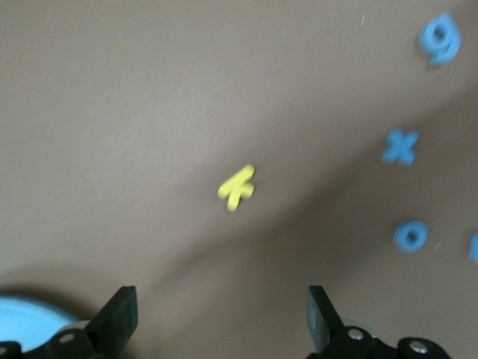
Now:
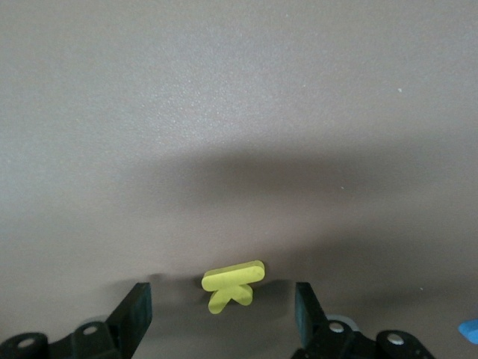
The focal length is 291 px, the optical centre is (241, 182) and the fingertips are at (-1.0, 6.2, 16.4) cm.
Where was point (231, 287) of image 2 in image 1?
[237, 189]
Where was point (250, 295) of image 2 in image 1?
[250, 188]
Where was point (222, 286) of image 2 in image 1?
[231, 190]
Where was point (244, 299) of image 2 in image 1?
[247, 195]
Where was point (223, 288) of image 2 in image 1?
[232, 191]
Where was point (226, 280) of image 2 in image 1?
[233, 186]
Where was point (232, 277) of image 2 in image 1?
[236, 182]
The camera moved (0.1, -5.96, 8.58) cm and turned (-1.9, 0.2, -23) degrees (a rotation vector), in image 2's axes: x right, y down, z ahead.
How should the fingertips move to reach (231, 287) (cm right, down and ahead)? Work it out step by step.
In image 1: (237, 189)
Lens distortion: small
Without the rotation = (237, 189) rotated by (1.9, -0.2, 23) degrees = (236, 177)
Shift in y = 177 - 287 = -110 px
Pixels from centre = 177 - 182 = -5 px
Depth = (focal length * move down - pixels from centre * move ahead) / shift = (291 * (-5.96) - (-5) * 8.58) / (-110) = (-1734.36 - (-42.9)) / (-110) = -1691.46 / (-110) = 15.4 cm
Right of the camera = (x - centre x) * depth / focal length = (231 - 241) * 15.4 / 291 = -0.5 cm
Down from the camera = (y - centre y) * depth / focal length = (287 - 182) * 15.4 / 291 = 5.6 cm
From the fingertips = (right, down, depth) - fingertips = (-0.5, 5.6, 15.4) - (-1.0, 6.2, 16.4) = (0.5, -0.6, -1.0) cm
Would closing now pinch that exact spot? yes
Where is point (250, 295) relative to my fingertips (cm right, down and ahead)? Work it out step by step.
In image 1: (250, 188)
Lens distortion: small
Without the rotation = (250, 188) rotated by (1.9, -0.2, 23) degrees = (248, 181)
Shift in y = 181 - 295 = -114 px
Pixels from centre = 181 - 182 = -1 px
Depth = (focal length * move down - pixels from centre * move ahead) / shift = (291 * (-5.96) - (-1) * 8.58) / (-114) = (-1734.36 - (-8.58)) / (-114) = -1725.78 / (-114) = 15.1 cm
Right of the camera = (x - centre x) * depth / focal length = (250 - 241) * 15.1 / 291 = 0.5 cm
Down from the camera = (y - centre y) * depth / focal length = (295 - 182) * 15.1 / 291 = 5.9 cm
From the fingertips = (right, down, depth) - fingertips = (0.5, 5.9, 15.1) - (-1.0, 6.2, 16.4) = (1.5, -0.3, -1.3) cm
Would closing now pinch that exact spot? yes
